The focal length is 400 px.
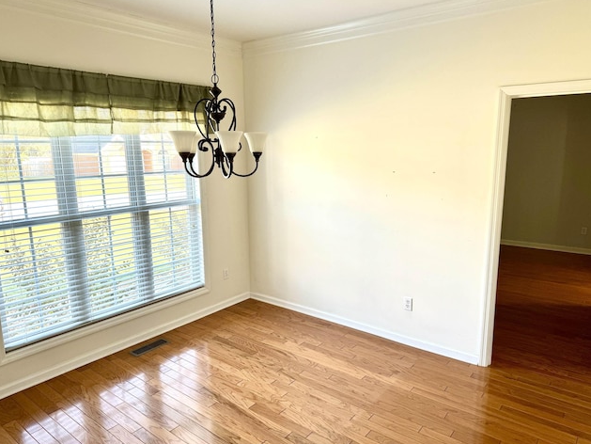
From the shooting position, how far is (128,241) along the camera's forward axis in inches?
132

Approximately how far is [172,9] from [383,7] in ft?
5.17

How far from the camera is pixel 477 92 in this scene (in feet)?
9.40

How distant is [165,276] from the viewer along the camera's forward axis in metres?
3.72

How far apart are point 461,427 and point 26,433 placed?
2608 millimetres

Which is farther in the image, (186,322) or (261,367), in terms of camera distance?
(186,322)

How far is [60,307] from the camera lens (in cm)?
299

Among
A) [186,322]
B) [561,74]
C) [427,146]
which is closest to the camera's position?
[561,74]

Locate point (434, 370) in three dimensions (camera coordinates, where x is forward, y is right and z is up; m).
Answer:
(3.06, 1.06, -1.13)

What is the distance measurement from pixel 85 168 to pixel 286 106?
73.7 inches

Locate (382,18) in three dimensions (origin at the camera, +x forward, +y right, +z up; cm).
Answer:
(315, 69, 160)

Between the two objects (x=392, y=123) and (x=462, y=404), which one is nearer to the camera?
(x=462, y=404)

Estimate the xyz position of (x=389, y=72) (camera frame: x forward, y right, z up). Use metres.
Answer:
(3.23, 0.76, 1.20)

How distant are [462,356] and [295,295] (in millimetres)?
1698

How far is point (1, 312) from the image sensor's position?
2.68 meters

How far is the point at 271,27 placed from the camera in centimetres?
347

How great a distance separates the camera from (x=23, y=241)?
9.00 feet

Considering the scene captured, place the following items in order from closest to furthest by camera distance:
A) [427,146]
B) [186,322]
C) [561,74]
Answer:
[561,74]
[427,146]
[186,322]

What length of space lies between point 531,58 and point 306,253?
2.43 metres

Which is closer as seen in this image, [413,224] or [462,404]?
[462,404]

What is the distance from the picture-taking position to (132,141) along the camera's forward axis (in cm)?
329

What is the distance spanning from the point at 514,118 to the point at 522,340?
4281mm

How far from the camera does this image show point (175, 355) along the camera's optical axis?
10.9 ft
